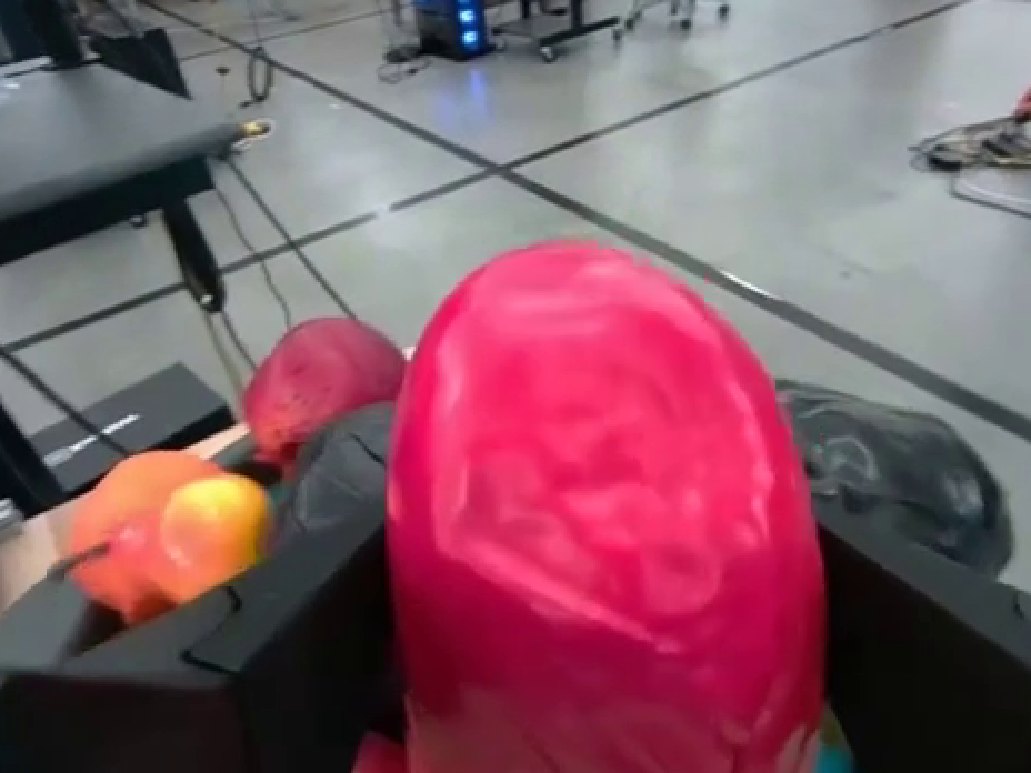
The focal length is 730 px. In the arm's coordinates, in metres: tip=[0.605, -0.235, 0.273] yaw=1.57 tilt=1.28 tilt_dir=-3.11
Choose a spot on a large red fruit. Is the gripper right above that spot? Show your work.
Large red fruit: at (592, 512)
Spot straight below the gripper: (599, 528)
Error right in the image ≈ -0.001 m
Error up in the image ≈ -0.023 m, ignoring height (the point only appears above the landing spot because of the viewpoint)
Image right, in the arm's axes = (cos(yaw), sin(yaw)) = (cos(1.57), sin(1.57)) = (0.001, 1.000)
Image up, in the arm's axes = (-sin(yaw), cos(yaw)) = (-1.000, 0.001)
Move = error right * image right + error up * image up = -0.001 * (0.001, 1.000) + (-0.023) * (-1.000, 0.001) = (0.023, -0.001) m
Goal = tip + move = (0.605, -0.235) + (0.023, -0.001) = (0.628, -0.236) m
Length of the move = sqrt(0.023^2 + (-0.001)^2) = 0.023 m
Lined up (within 0.02 m)? 0.023 >= 0.02, so no
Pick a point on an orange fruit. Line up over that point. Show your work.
Orange fruit: at (169, 534)
Spot straight below the gripper: (599, 528)
Error right in the image ≈ -0.091 m
Error up in the image ≈ 0.031 m
Image right, in the arm's axes = (cos(yaw), sin(yaw)) = (cos(1.57), sin(1.57)) = (0.001, 1.000)
Image up, in the arm's axes = (-sin(yaw), cos(yaw)) = (-1.000, 0.001)
Move = error right * image right + error up * image up = -0.091 * (0.001, 1.000) + 0.031 * (-1.000, 0.001) = (-0.031, -0.091) m
Goal = tip + move = (0.605, -0.235) + (-0.031, -0.091) = (0.574, -0.326) m
Length of the move = sqrt((-0.031)^2 + (-0.091)^2) = 0.096 m
Lined up before the move (within 0.02 m)? 0.096 >= 0.02, so no
